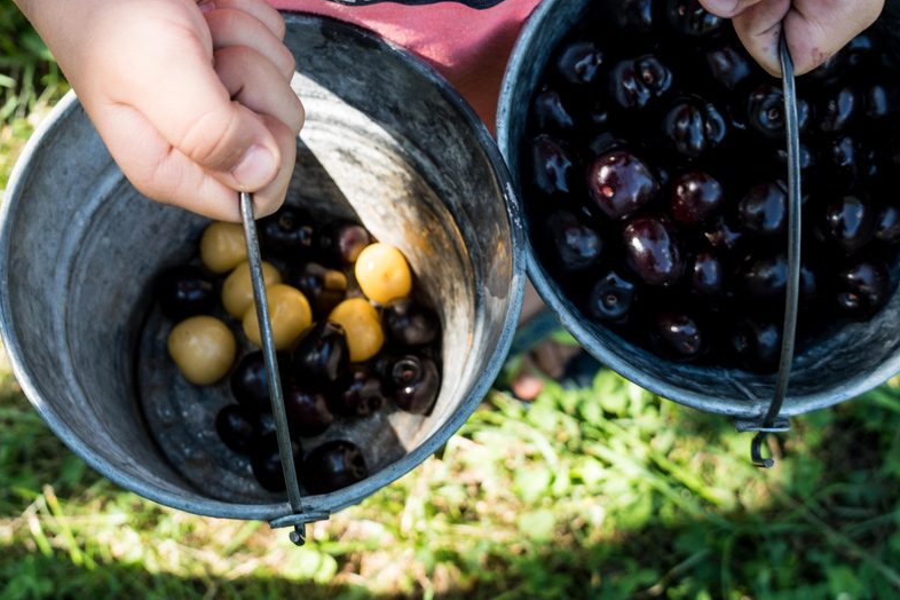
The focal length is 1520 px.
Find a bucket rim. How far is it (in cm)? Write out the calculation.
Position in the image: (268, 508)
Endpoints: (9, 358), (526, 269)
Apparent size = √((526 - 9)² + (358 - 269)²) = 525 px
Actual size ≈ 14.4 cm
Distance = focal length × actual size / apparent size = 1520 × 14.4 / 525 = 41.7 cm
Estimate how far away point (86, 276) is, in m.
0.50
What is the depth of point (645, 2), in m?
0.46
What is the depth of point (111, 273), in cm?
52.4
